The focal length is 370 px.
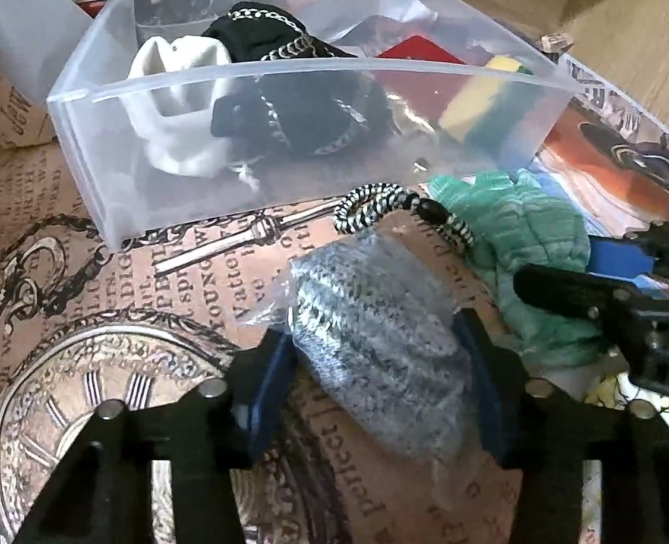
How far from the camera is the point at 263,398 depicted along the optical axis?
8.3 cm

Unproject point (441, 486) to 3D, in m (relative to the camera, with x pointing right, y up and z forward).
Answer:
(0.032, -0.071, 0.101)

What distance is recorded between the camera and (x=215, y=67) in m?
0.095

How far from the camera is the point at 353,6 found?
0.234 metres

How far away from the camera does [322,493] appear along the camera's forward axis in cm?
9.8

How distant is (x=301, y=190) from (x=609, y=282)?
0.136 metres

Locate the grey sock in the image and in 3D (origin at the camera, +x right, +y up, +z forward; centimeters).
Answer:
[376,353], at (1.2, -2.3, 10.3)

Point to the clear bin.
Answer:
(317, 65)

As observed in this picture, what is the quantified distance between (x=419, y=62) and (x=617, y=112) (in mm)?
368

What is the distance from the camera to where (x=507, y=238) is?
143 mm

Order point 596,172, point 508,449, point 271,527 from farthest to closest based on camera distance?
point 596,172, point 271,527, point 508,449

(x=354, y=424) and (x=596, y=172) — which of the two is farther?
(x=596, y=172)

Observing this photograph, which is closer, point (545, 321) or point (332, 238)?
point (545, 321)

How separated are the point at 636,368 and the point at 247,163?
0.156m

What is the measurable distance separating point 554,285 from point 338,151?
0.103m

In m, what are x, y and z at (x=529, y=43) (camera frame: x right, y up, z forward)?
(0.252, 0.297, 0.359)

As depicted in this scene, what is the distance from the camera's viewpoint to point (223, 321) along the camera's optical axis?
13.3cm

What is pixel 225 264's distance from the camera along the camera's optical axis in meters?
0.148

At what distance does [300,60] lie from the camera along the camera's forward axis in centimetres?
10.5
